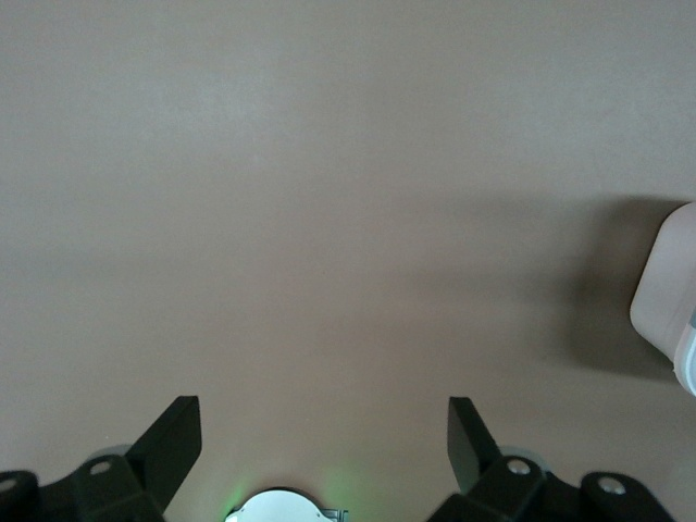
1. closer one? the surface at [232, 309] / the box at [663, 299]
the box at [663, 299]
2. How far into the scene is the surface at [250, 171], counting from the camera, in cm?
55.4 cm
3. From the camera, how far is the surface at [136, 261], in cm?
59.4 cm
4. the camera and the surface at [408, 328] more than 94 cm apart?
no
5. Report the depth value at the surface at [668, 193]. Use cm.
54.1 cm
6. Could you estimate how far the surface at [345, 257] is from the camera, in cm?
57.8 cm
